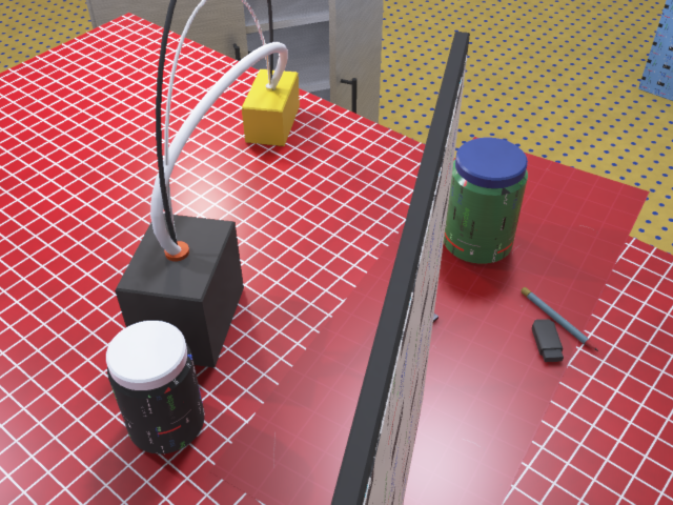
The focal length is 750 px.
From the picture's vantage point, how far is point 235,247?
2.633 ft

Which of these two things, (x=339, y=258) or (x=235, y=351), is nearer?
(x=235, y=351)

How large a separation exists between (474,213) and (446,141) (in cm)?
50.3

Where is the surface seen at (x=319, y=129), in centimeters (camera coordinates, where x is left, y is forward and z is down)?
(2.5, 109.1, -17.9)

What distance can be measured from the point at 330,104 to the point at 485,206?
1.312 feet

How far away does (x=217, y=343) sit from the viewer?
2.550 feet

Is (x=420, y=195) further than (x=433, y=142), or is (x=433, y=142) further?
(x=433, y=142)

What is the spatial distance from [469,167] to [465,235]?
86 mm

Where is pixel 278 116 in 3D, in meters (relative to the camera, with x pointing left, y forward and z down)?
(0.080, 1.026, -0.187)

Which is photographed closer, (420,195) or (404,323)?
(404,323)

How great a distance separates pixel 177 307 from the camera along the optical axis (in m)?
0.72

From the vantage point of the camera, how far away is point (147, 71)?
1214mm

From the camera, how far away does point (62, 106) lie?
1140 mm

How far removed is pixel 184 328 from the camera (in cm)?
74.2

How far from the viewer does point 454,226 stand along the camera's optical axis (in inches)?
34.12

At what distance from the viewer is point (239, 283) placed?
838mm

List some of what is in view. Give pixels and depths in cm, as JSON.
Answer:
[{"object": "plug", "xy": [547, 340], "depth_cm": 79.1}, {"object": "jar", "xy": [156, 386], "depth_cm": 63.8}]

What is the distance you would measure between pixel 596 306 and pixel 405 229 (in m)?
0.62
